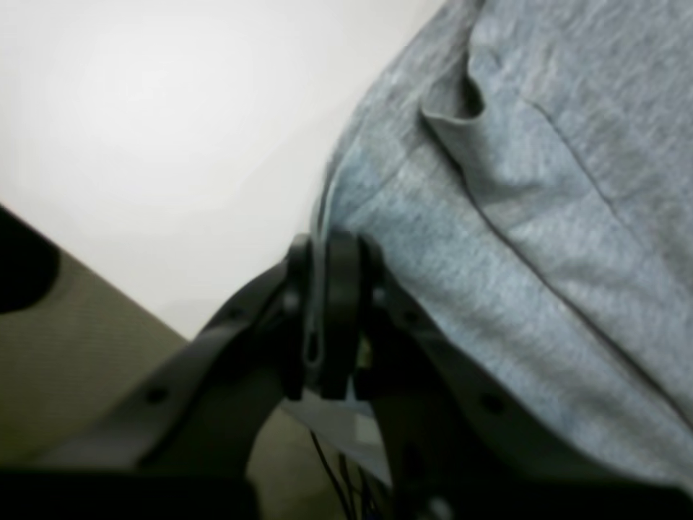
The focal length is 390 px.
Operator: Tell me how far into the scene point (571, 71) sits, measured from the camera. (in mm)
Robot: 140 mm
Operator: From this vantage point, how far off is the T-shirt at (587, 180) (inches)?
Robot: 5.9 in
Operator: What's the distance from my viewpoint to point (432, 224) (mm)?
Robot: 134 mm
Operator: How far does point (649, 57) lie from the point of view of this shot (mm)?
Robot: 146 mm
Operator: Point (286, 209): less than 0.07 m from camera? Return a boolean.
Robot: False
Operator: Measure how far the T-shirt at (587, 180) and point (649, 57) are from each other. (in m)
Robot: 0.049 m
